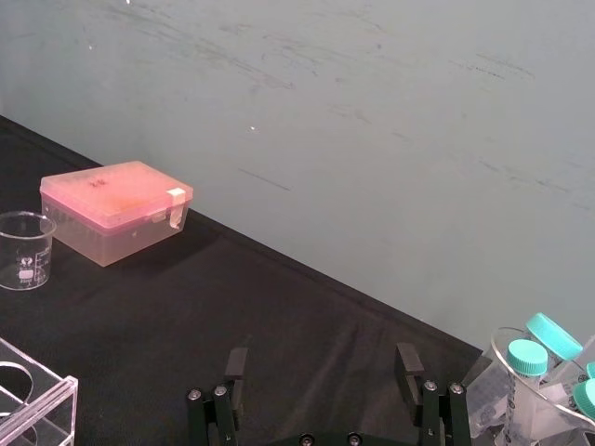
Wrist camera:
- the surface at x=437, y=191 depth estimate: 63.3 centimetres
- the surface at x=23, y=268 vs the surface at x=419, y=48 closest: the surface at x=23, y=268
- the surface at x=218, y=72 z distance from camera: 69.5 centimetres
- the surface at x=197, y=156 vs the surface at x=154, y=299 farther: the surface at x=197, y=156
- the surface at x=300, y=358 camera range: 31.2 centimetres
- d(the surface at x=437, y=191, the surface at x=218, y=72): 46.3 centimetres
